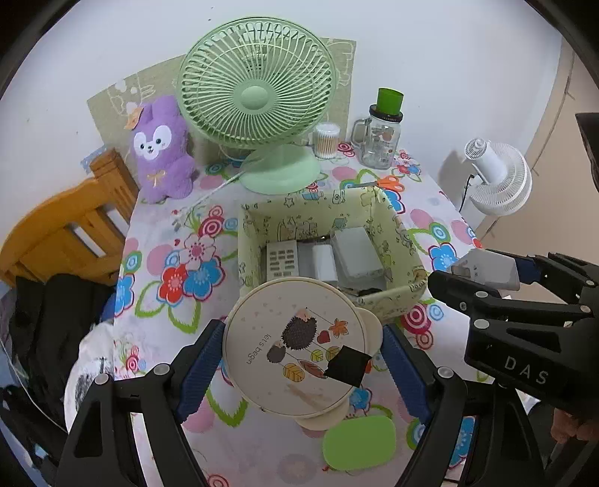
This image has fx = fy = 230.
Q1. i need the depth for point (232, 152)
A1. 491 millimetres.

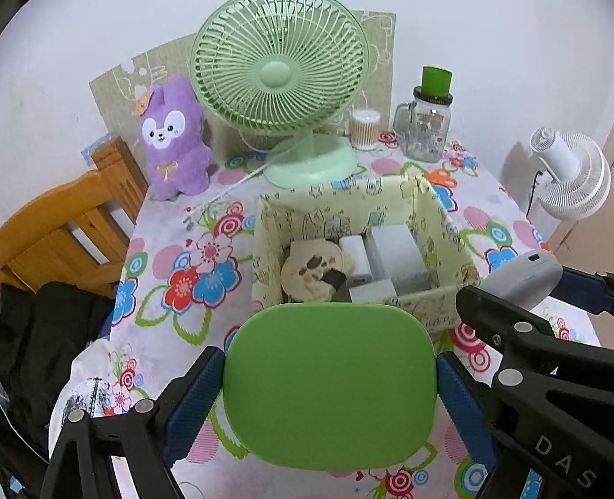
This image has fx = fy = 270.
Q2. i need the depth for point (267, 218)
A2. 290 millimetres.

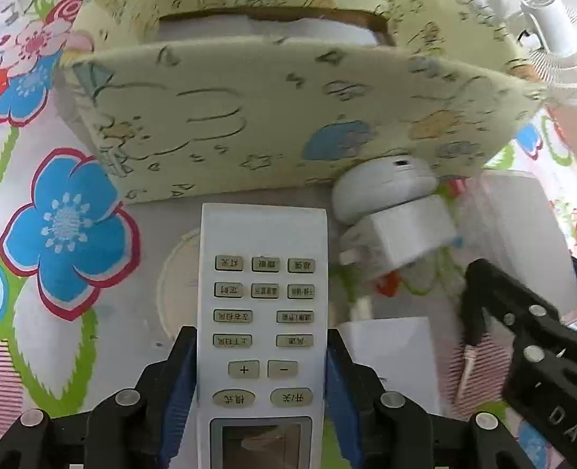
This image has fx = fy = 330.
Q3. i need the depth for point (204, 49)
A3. 73 millimetres.

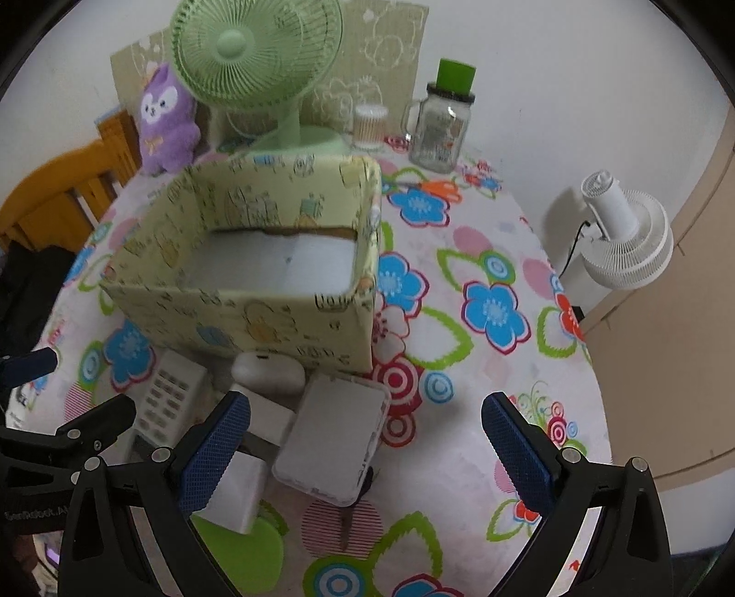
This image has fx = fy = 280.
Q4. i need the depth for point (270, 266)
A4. 262 millimetres.

